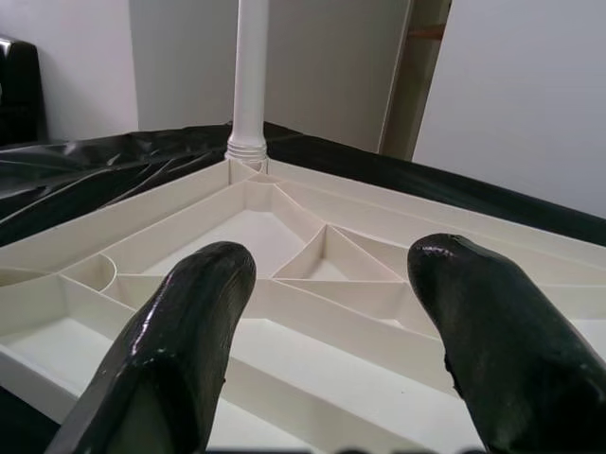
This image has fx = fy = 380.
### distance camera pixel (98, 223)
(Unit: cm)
26.5

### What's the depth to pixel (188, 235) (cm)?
31.0

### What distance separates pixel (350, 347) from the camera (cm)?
21.1

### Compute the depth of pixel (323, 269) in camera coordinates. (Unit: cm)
29.6

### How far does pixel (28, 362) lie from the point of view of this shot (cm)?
16.9

